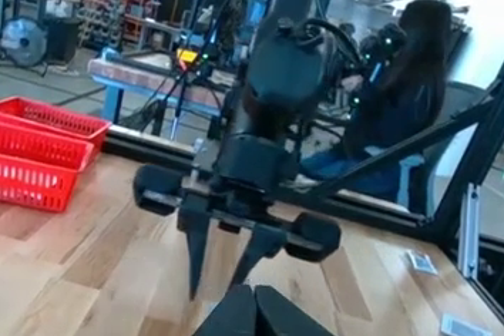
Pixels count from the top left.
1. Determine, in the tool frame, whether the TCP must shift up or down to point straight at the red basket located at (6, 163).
Move down.
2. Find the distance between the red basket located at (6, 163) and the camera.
About 0.482 meters.
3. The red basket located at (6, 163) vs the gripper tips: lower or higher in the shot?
The red basket located at (6, 163) is higher in the shot.
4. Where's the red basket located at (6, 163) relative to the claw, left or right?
For the red basket located at (6, 163), it's left.
